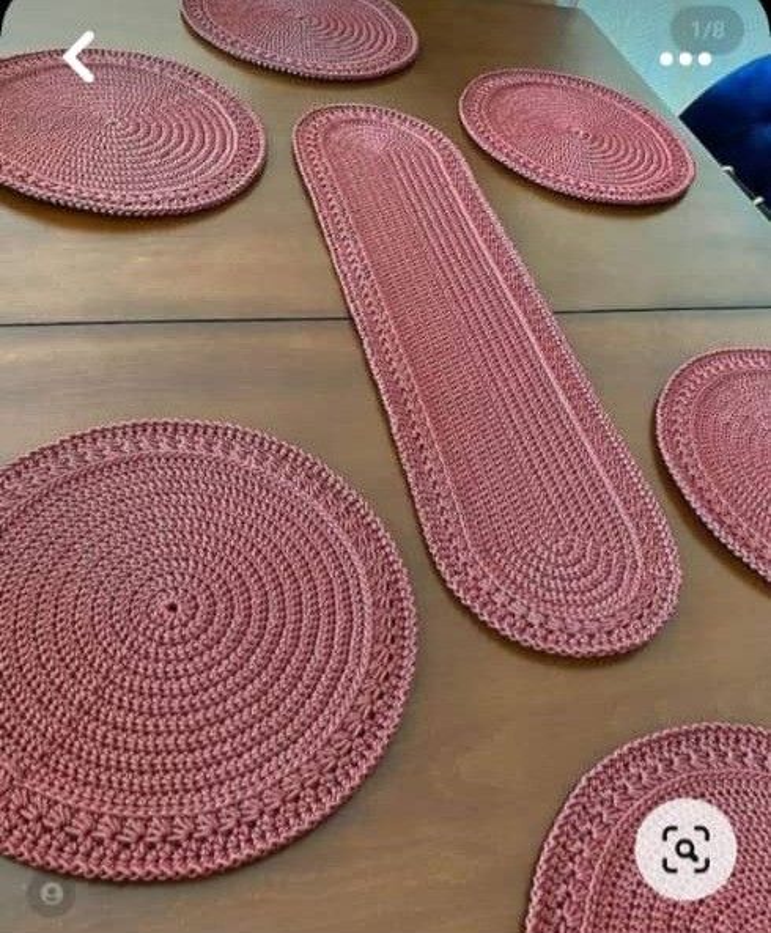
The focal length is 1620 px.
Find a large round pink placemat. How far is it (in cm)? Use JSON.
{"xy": [576, 137], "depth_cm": 230.2}
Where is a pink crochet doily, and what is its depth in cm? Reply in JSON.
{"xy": [483, 394], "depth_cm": 189.6}
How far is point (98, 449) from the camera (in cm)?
172.5
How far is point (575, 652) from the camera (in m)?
1.679
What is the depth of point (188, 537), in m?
1.685
